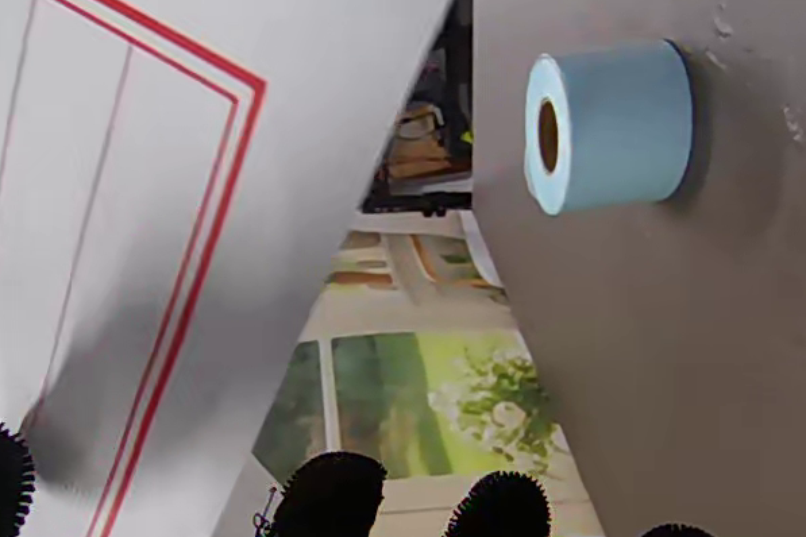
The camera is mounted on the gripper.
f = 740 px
Prompt: How wide is the blue label roll where the fingers would close on it?
Response: About 3.7 inches.

Prompt: Guess how far the blue label roll is from the lens.
Response: That's 14.5 inches.

